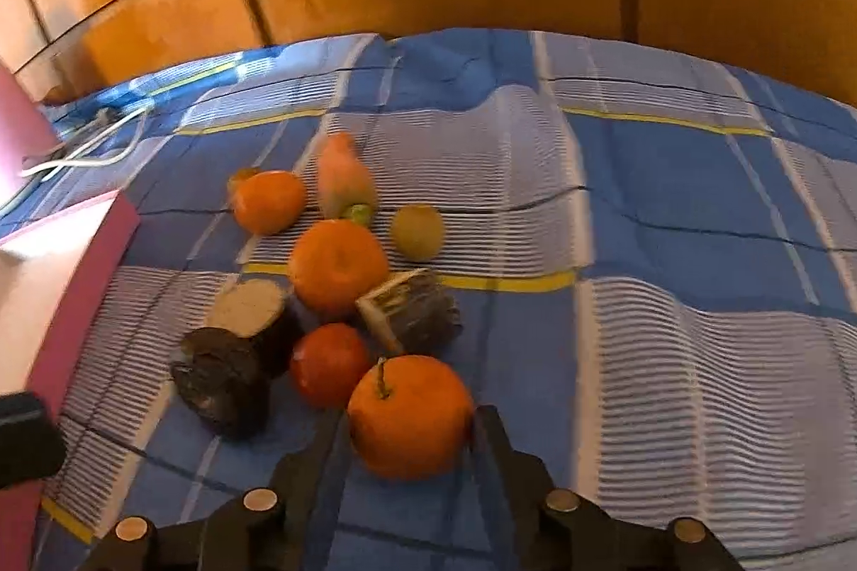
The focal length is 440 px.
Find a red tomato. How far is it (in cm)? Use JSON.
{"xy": [330, 361], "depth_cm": 14.4}
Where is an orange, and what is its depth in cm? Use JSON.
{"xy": [409, 409], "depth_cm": 11.6}
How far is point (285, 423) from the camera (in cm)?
15.3
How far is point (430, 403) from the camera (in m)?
0.117
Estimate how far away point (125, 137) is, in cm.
38.3
